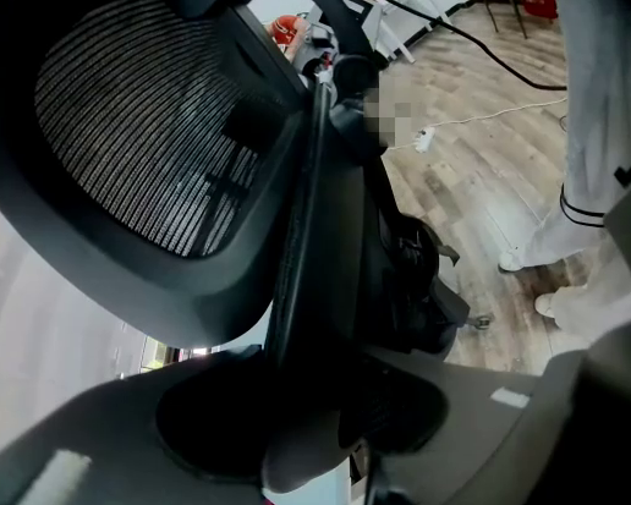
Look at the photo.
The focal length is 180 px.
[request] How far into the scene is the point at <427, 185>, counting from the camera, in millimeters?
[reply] approx. 1134 mm
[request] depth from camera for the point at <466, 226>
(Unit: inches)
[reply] approx. 34.9 in
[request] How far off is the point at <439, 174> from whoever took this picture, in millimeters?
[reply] approx. 1080 mm
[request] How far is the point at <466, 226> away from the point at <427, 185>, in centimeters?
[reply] approx. 40.6 cm
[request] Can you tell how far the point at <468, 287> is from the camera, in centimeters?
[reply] approx. 79.2 cm
